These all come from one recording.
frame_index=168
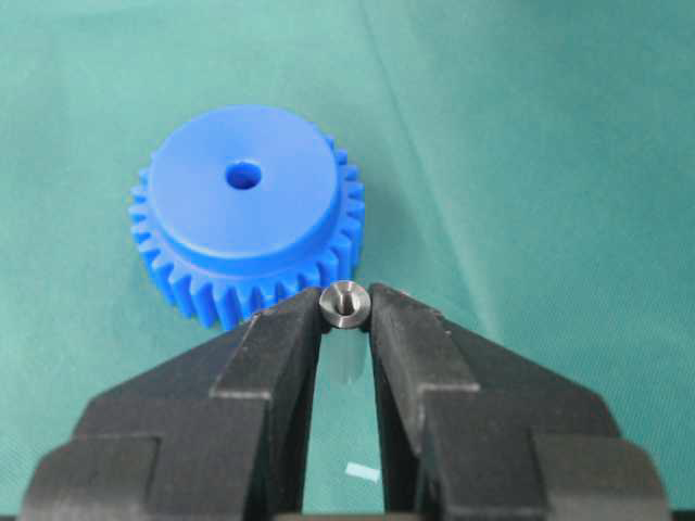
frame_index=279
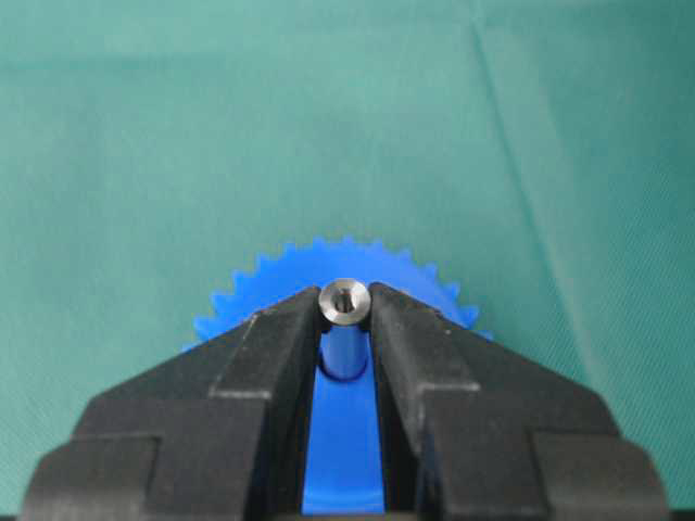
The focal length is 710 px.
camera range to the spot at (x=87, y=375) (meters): 0.22
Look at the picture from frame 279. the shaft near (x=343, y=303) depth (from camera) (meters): 0.16
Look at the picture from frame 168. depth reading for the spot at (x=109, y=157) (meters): 0.30
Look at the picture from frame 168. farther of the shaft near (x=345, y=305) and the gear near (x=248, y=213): gear
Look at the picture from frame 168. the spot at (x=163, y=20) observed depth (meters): 0.34
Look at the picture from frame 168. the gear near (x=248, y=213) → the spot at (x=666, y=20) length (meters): 0.24
